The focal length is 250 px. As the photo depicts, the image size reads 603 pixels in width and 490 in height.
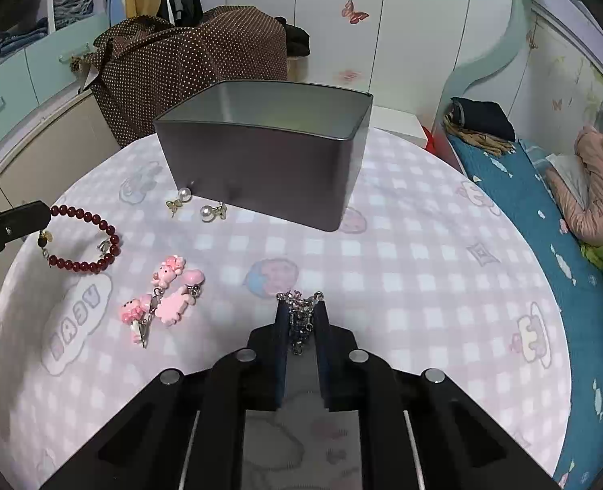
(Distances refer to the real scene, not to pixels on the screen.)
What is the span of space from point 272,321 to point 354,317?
0.044 meters

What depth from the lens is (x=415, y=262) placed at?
150 millimetres

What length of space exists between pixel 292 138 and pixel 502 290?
0.567 feet

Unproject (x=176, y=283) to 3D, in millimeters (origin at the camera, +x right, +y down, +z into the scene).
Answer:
(-78, 24, 139)

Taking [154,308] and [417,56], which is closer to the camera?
[154,308]

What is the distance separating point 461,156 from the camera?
0.793 meters

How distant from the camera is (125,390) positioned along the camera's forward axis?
0.310 ft

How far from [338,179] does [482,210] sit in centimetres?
15.4

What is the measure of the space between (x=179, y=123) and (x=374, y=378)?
0.170m

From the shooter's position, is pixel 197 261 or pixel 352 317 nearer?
pixel 352 317

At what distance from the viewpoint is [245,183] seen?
15.6 cm

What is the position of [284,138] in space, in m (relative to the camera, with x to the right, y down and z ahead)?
(-0.009, -0.055, 0.120)

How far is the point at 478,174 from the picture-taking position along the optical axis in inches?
27.47

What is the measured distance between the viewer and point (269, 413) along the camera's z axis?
9.7 centimetres

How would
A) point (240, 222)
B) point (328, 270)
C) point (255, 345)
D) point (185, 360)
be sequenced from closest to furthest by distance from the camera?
point (255, 345), point (185, 360), point (328, 270), point (240, 222)

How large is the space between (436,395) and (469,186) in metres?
0.221

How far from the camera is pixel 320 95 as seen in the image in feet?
0.582

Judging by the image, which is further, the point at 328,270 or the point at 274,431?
the point at 328,270

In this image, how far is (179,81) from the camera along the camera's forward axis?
46.2cm

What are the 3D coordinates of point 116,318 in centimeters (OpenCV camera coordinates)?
(-11.8, 4.6, 12.1)

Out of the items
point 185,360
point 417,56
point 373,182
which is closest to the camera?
point 185,360

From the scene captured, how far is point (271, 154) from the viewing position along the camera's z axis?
131 millimetres

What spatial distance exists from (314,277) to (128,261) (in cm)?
13.3
